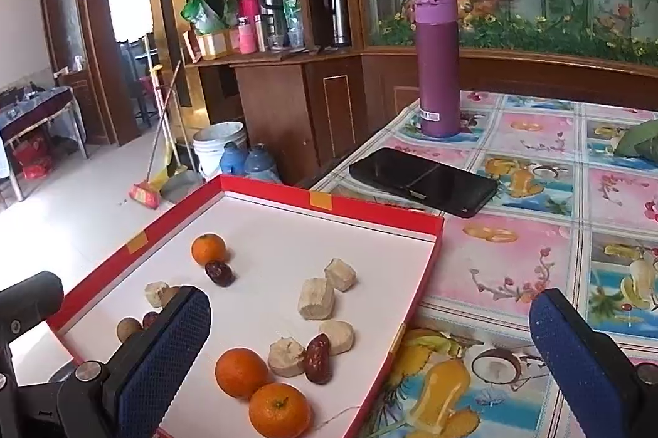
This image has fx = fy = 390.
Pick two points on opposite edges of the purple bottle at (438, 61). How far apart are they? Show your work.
Physical size ≈ 5.8 cm
Endpoints: (418, 63), (458, 61)
Size in pixels = sqrt((458 - 418)^2 + (63 - 61)^2) = 40 px
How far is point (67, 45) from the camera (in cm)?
323.0
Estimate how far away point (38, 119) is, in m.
2.419
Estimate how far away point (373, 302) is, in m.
0.280
